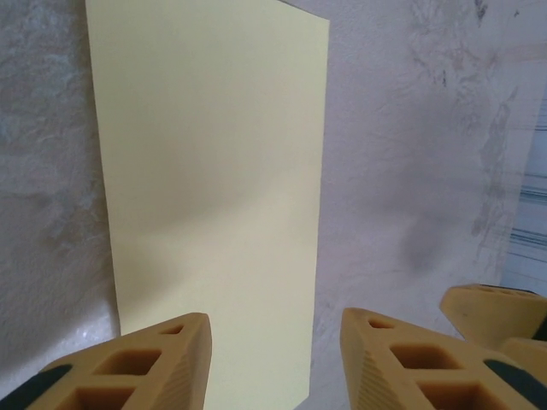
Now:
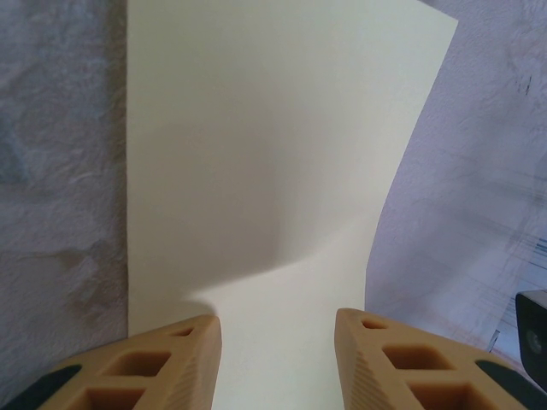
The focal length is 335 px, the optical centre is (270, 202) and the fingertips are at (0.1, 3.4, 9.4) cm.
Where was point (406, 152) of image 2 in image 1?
[326, 131]
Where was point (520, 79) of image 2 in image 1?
[433, 73]
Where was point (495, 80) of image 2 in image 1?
[405, 73]
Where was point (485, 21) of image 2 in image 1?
[379, 25]
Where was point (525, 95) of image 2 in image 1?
[443, 86]
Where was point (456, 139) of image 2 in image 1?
[380, 123]
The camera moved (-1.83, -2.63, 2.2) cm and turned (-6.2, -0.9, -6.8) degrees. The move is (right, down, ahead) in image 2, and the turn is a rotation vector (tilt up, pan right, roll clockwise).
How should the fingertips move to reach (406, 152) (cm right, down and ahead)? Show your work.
In image 1: (326, 131)
Lens distortion: small
Without the rotation = (326, 131) rotated by (6.2, 0.9, 6.8) degrees = (344, 100)
Parallax in x = 344 − 406 = -62 px
Pixels from centre = 344 − 270 = 74 px
Depth = (focal length × move right − pixels from centre × move ahead) / parallax = (335 × (-1.83) − 74 × 2.2) / (-62) = (-613.05 − 162.8) / (-62) = -775.85 / (-62) = 12.5 cm
Right of the camera = (x − centre x) × depth / focal length = (406 − 270) × 12.5 / 335 = 5.1 cm
Down from the camera = (y − centre y) × depth / focal length = (152 − 202) × 12.5 / 335 = -1.9 cm
From the fingertips = (right, down, depth) − fingertips = (5.1, -1.9, 12.5) − (0.1, 3.4, 9.4) = (5.0, -5.3, 3.1) cm
Is that point where the fingertips would close? no
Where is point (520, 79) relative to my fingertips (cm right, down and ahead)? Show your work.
In image 1: (433, 73)
Lens distortion: small
Without the rotation = (433, 73) rotated by (6.2, 0.9, 6.8) degrees = (465, 50)
Parallax in x = 465 − 520 = -55 px
Pixels from centre = 465 − 270 = 195 px
Depth = (focal length × move right − pixels from centre × move ahead) / parallax = (335 × (-1.83) − 195 × 2.2) / (-55) = (-613.05 − 429) / (-55) = -1042.05 / (-55) = 18.9 cm
Right of the camera ≈ 14.3 cm
Down from the camera ≈ -7.1 cm
From the fingertips = (right, down, depth) − fingertips = (14.3, -7.1, 18.9) − (0.1, 3.4, 9.4) = (14.2, -10.5, 9.5) cm
Is that point where the fingertips would close? no
